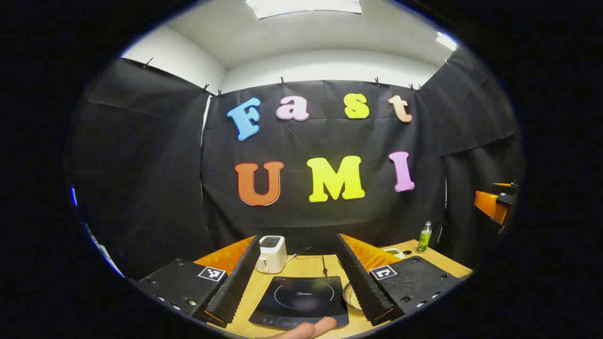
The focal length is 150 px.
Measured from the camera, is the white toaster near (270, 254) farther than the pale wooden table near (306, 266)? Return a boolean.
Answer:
false
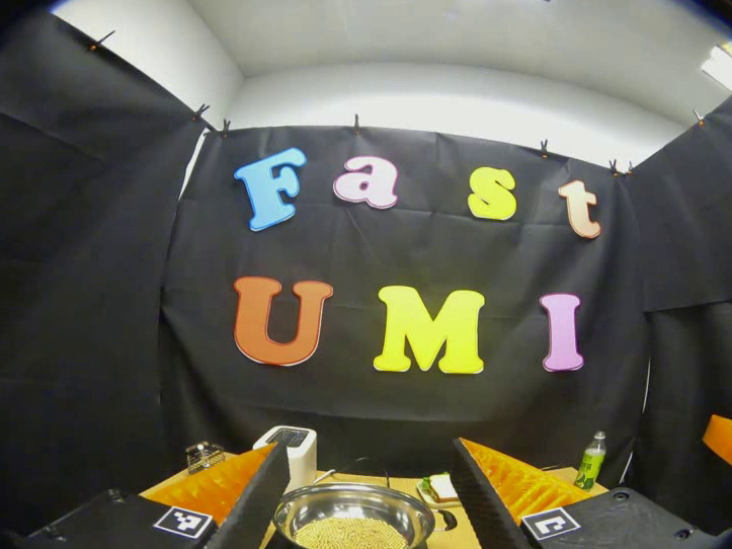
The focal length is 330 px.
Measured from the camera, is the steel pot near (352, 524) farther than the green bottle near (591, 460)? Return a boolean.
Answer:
false
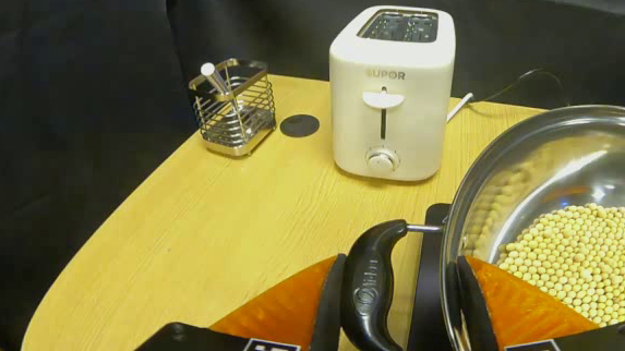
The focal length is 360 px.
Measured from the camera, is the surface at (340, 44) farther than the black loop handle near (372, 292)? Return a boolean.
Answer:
true
